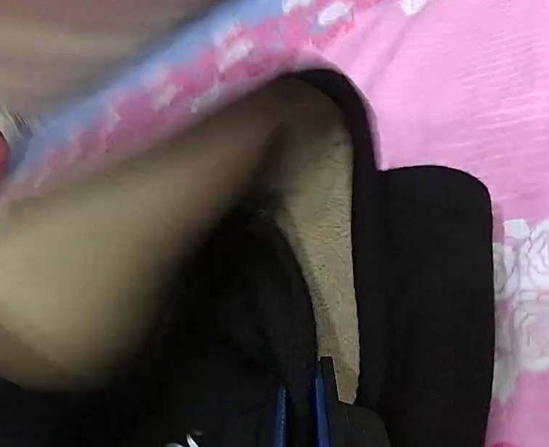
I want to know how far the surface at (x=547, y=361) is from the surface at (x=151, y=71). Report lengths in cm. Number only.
49.7
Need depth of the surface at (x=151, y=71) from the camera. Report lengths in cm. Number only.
49.0
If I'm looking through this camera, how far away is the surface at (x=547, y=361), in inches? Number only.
3.8
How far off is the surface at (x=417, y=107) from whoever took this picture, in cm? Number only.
19.4
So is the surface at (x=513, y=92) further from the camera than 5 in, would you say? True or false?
true
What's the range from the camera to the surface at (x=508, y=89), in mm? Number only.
165
